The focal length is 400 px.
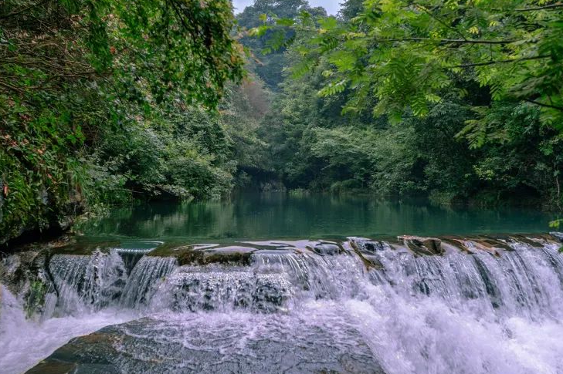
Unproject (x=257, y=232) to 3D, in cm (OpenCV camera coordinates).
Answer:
(-82, 152, 1322)

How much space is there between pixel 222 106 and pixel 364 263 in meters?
20.9

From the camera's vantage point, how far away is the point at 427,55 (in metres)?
2.24

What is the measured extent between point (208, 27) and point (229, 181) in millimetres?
22254

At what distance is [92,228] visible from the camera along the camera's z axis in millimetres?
12198

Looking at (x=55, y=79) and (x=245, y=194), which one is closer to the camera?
(x=55, y=79)

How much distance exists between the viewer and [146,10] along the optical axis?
337 centimetres

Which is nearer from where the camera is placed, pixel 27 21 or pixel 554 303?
pixel 27 21

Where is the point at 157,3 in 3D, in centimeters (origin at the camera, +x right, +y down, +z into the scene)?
(-104, -152, 328)

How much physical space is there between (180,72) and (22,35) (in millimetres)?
2844

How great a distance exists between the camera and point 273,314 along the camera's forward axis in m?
6.37

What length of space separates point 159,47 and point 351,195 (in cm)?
3066

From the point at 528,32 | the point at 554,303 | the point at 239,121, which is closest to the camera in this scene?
the point at 528,32

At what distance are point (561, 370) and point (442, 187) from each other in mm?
19673

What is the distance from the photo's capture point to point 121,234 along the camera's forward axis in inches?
454

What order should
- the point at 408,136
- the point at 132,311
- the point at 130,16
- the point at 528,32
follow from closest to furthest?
the point at 528,32
the point at 130,16
the point at 132,311
the point at 408,136

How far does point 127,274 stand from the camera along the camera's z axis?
7.30 m

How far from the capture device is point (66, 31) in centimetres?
482

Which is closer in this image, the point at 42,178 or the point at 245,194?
the point at 42,178

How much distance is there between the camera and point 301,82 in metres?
41.2

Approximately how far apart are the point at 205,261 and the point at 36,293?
2.88 meters

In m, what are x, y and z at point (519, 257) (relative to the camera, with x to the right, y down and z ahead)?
(5.00, 1.49, 8.62)

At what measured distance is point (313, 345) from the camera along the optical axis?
4.85 m
